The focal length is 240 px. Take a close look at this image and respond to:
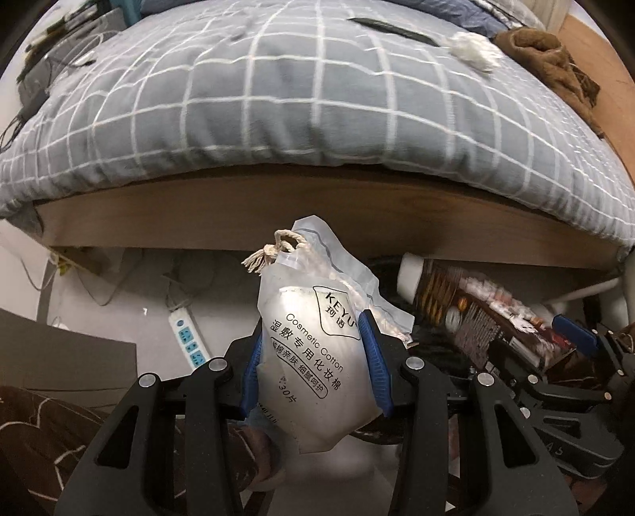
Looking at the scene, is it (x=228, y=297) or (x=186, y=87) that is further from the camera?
(x=228, y=297)

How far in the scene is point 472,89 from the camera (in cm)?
13.0

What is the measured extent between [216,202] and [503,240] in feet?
1.29

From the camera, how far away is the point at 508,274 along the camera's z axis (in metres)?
0.63

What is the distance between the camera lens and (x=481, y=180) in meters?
0.16

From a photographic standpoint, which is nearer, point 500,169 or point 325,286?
point 325,286

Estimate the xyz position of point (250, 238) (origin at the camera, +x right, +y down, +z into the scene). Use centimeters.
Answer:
(-8.6, -3.0, 31.5)

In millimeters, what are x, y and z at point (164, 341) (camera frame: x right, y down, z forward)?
(-384, 205, 515)

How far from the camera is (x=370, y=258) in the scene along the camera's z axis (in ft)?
1.18

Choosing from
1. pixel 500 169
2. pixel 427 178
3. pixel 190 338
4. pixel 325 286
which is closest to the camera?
pixel 325 286

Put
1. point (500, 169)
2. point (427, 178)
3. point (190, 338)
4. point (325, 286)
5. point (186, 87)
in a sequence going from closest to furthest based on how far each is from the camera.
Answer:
point (325, 286)
point (186, 87)
point (500, 169)
point (427, 178)
point (190, 338)

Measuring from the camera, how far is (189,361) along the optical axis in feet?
1.59

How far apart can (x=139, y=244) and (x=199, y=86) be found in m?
0.32

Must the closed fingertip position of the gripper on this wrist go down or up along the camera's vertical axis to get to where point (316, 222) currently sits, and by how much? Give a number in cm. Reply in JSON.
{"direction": "up", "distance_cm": 5.6}

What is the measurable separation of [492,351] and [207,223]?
312mm

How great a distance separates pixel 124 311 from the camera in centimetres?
53.3

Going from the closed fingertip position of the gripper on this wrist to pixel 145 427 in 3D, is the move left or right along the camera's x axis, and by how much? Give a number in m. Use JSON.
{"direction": "left", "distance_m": 0.044}

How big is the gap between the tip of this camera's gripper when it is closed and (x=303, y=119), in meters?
0.12

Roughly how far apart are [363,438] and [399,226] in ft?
0.91

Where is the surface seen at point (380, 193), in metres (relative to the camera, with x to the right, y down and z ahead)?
(0.061, -0.063, 0.217)

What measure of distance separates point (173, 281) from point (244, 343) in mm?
593

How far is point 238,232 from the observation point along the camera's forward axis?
300 mm

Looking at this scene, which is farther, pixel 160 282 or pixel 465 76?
pixel 160 282

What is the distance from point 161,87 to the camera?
0.12 metres

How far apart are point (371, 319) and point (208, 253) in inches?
23.61

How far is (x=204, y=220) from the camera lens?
270 millimetres

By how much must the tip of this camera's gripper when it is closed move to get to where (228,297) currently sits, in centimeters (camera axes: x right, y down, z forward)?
(-21.4, 5.4, 44.2)
